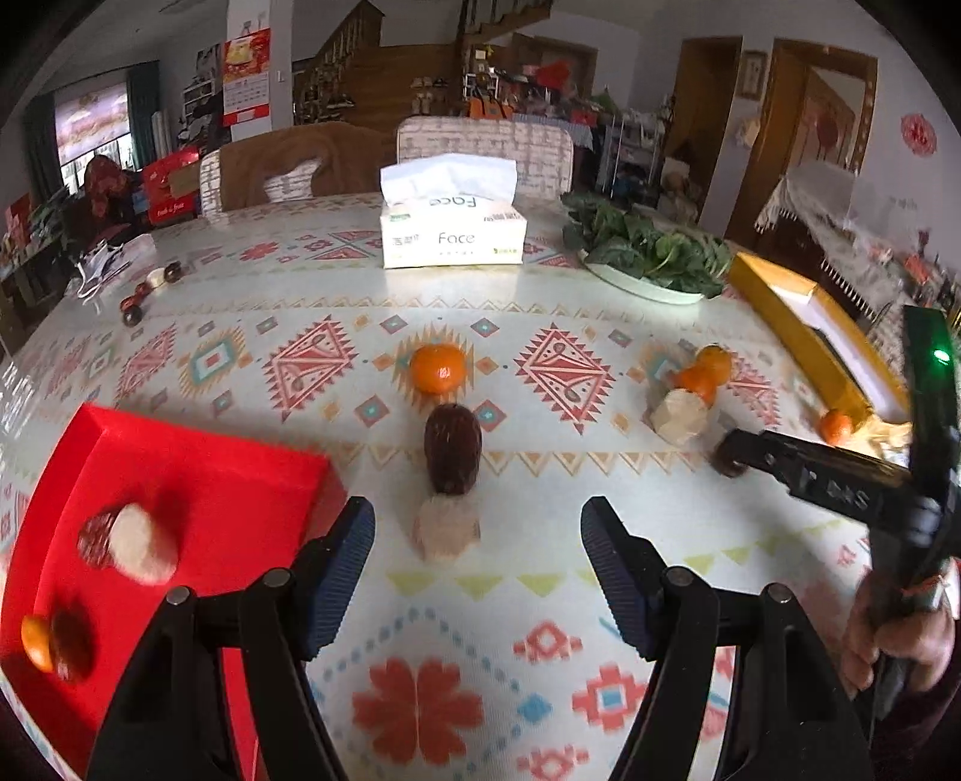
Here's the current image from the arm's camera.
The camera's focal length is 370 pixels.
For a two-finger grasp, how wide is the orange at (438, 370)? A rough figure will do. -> 3 centimetres.
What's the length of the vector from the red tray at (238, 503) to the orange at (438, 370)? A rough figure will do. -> 13 centimetres.
